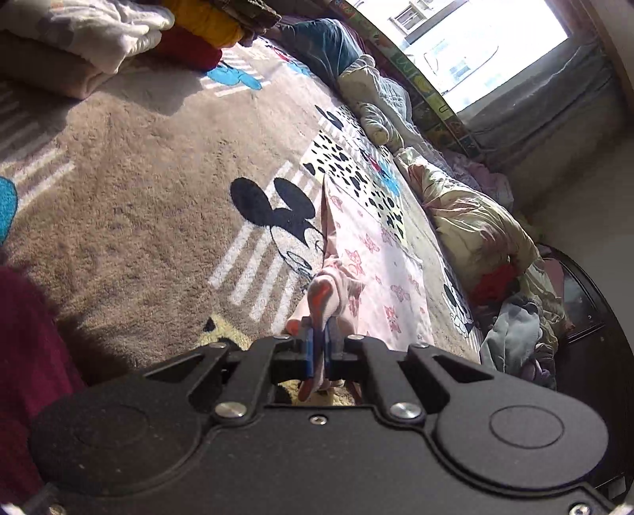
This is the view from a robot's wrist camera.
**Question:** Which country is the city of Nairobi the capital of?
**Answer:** Nairobi is the capital of Kenya.

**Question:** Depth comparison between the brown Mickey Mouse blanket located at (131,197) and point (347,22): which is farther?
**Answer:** point (347,22)

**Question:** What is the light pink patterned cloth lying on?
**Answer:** A brown blanket with cartoon mouse designs

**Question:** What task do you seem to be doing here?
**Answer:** I seem to be folding or handling a pink patterned piece of cloth on a bed.

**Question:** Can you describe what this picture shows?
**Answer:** A black gripper holds a pink patterned cloth over a brown cartoon mouse blanket, with piles of fabric around it and a bright window behind.

